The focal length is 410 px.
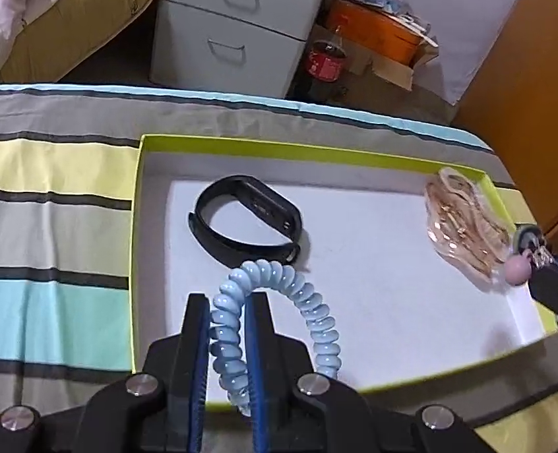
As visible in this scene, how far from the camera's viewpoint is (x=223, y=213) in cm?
24.5

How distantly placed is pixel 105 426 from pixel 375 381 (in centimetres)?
17.8

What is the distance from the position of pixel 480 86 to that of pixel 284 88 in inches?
28.65

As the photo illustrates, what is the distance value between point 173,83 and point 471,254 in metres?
0.99

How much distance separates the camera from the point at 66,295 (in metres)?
0.18

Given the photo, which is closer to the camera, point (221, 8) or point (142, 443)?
point (142, 443)

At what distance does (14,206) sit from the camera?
20.1 cm

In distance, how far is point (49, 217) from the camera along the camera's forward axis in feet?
0.67

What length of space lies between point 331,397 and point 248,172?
19.8 centimetres

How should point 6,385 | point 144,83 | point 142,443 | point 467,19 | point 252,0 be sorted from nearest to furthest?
point 142,443
point 6,385
point 252,0
point 144,83
point 467,19

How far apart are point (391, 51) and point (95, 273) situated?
3.714 feet

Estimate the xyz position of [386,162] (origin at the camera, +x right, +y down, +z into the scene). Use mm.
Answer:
(79, -45, 284)

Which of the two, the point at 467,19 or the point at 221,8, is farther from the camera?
the point at 467,19

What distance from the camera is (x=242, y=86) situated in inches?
40.81

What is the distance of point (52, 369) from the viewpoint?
161 mm

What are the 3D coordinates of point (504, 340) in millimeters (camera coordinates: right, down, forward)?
(168, 85, 259)

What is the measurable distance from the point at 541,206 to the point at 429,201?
655 millimetres

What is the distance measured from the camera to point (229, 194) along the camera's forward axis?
0.25 m

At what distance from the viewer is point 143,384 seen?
0.255 feet

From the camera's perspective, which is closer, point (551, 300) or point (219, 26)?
point (551, 300)

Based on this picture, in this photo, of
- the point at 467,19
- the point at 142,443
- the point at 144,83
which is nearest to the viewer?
the point at 142,443

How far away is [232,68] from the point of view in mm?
995

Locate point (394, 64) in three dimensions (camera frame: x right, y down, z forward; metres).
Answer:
(0.354, -0.472, 1.106)
